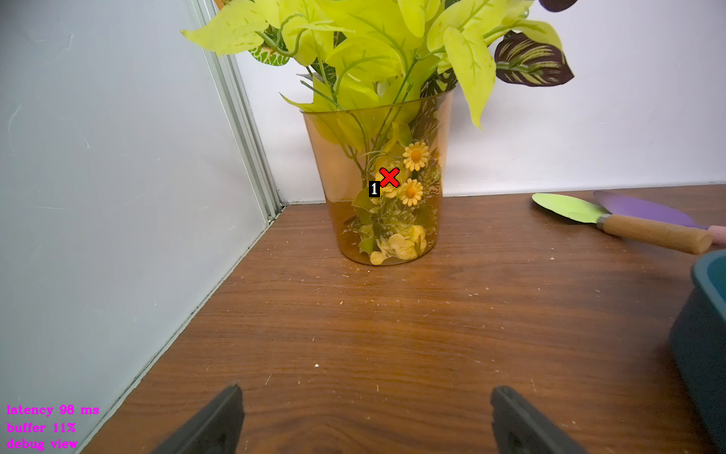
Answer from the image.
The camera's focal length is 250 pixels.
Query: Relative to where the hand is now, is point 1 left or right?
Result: Right
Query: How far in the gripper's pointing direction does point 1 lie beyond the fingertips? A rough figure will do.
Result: Roughly 8 inches
